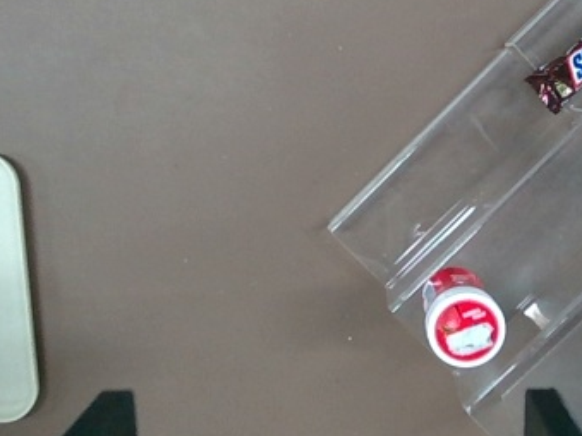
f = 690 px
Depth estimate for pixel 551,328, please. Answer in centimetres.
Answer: 52.4cm
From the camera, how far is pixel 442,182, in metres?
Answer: 0.608m
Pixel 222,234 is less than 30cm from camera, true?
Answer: No
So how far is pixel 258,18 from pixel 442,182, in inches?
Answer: 8.7in
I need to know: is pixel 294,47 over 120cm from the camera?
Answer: No
